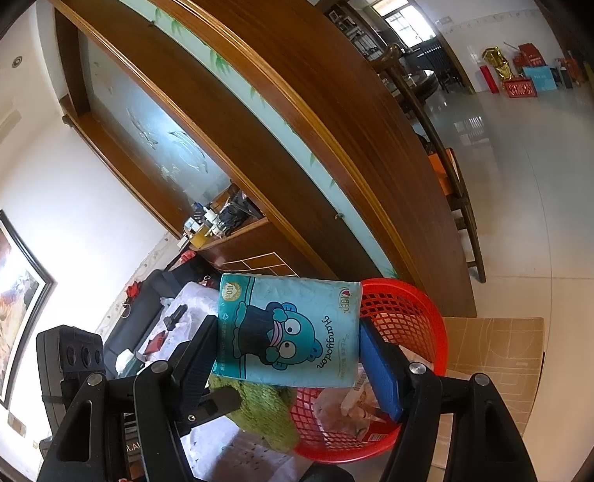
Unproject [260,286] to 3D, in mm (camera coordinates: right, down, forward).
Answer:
(-18, 22, 115)

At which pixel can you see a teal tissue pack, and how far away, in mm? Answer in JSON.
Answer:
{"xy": [286, 330], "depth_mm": 107}

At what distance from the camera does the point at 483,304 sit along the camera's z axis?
0.783 metres

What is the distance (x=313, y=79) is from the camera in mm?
284

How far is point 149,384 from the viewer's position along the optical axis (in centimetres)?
5.8

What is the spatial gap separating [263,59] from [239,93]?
27.4 centimetres

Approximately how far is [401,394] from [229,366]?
0.078 metres

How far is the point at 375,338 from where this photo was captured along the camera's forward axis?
95 millimetres

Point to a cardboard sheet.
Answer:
(493, 357)

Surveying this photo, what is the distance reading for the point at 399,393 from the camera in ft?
0.209

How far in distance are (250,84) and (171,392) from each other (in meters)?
0.346

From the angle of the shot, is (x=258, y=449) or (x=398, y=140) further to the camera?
(x=398, y=140)

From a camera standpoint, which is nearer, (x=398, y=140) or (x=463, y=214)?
(x=398, y=140)

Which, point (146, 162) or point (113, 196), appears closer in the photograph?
point (146, 162)

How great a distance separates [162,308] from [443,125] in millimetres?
3355

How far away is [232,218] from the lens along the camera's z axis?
0.688 meters

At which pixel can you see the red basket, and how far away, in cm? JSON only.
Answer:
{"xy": [408, 310], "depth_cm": 24.7}

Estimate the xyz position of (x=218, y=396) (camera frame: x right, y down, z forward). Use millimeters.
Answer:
(-54, 109, 135)

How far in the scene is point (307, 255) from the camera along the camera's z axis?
2.011ft

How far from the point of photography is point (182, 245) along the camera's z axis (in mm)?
1347
